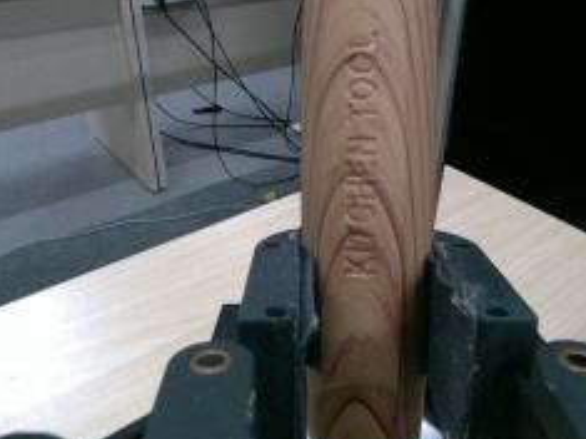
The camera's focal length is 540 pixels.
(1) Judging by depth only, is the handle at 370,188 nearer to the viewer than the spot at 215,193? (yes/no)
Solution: Yes
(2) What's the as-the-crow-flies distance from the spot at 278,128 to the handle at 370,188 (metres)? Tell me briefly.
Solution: distance from the spot at 278,128 to the handle at 370,188 is roughly 2.12 m
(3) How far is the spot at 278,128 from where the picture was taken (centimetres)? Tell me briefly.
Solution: Measured from the camera, the spot at 278,128 is 218 cm away.
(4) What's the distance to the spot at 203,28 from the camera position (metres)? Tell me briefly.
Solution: Measured from the camera, the spot at 203,28 is 1.65 m away.
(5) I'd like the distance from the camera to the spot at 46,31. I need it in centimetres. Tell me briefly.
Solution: The range from the camera to the spot at 46,31 is 143 cm.
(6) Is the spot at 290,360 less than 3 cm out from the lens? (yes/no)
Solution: No
